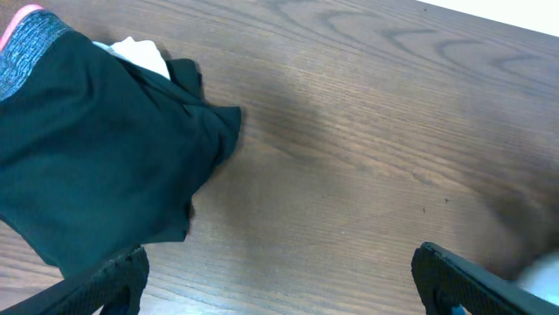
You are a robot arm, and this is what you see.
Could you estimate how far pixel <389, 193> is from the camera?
36.6 cm.
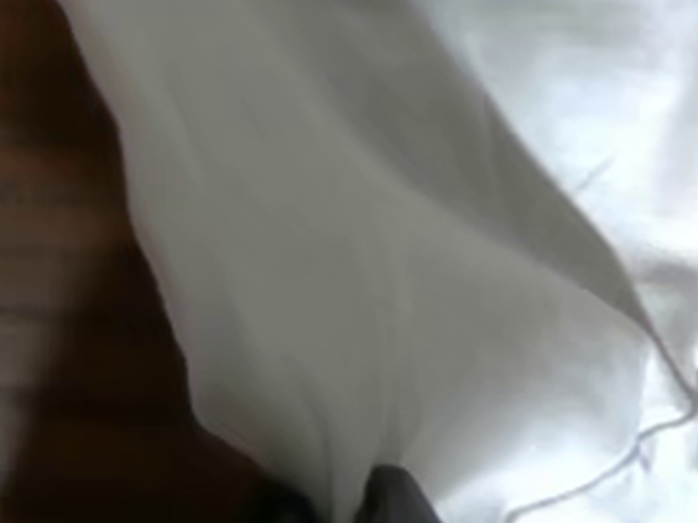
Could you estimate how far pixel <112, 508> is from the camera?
19.6 cm.
